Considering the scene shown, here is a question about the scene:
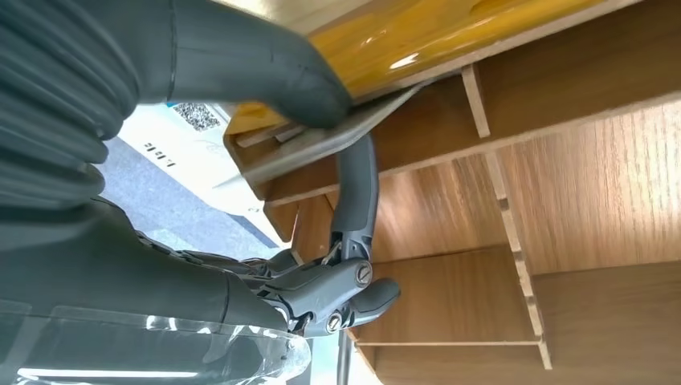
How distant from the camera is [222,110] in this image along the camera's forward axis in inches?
7.50

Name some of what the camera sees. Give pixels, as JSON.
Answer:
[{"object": "thin grey card", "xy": [321, 141]}]
